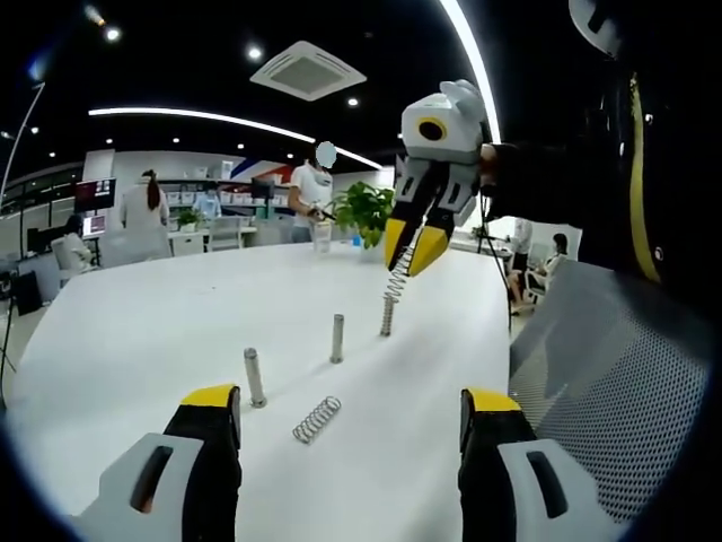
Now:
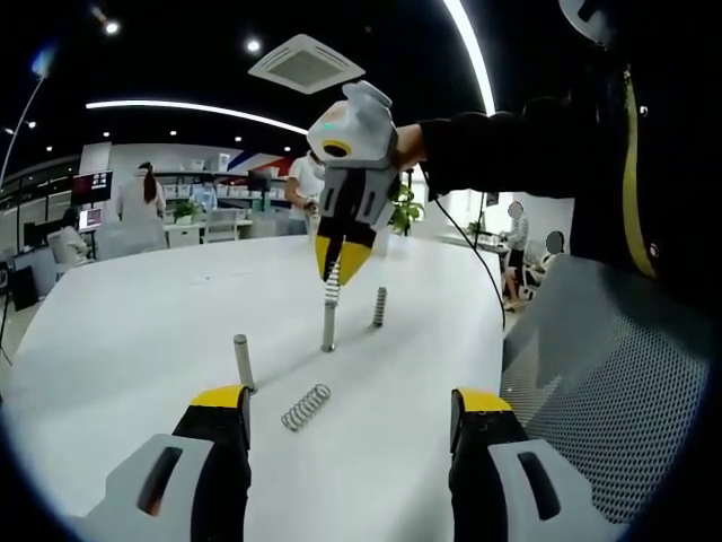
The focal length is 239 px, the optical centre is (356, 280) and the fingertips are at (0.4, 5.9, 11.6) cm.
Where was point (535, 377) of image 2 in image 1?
[541, 384]
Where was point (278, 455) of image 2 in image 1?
[289, 467]
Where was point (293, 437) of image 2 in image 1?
[305, 449]
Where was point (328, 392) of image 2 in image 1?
[339, 404]
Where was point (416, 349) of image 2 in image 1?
[425, 357]
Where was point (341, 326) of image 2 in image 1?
[349, 337]
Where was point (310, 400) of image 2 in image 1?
[321, 412]
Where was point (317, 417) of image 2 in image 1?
[328, 429]
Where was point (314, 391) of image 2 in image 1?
[324, 403]
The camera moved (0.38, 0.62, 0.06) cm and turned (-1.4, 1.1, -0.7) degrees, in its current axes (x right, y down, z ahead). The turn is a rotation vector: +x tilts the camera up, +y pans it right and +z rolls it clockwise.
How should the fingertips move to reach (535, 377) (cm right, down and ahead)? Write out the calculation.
In image 1: (541, 384)
Lens distortion: too large to triangulate
Depth by eye ≈ 19.6 cm
Right of the camera ≈ 20.0 cm
Down from the camera ≈ 10.9 cm
Offset = (right, down, depth) − fingertips = (20.0, 10.9, 19.6) − (0.4, 5.9, 11.6) = (19.6, 5.0, 8.0) cm
Between the fingers? no
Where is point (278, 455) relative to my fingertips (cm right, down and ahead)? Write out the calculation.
In image 1: (289, 467)
Lens distortion: too large to triangulate
Depth by eye ≈ 13.0 cm
Right of the camera ≈ -5.6 cm
Down from the camera ≈ 12.5 cm
Offset = (right, down, depth) − fingertips = (-5.6, 12.5, 13.0) − (0.4, 5.9, 11.6) = (-6.0, 6.6, 1.4) cm
Between the fingers? no
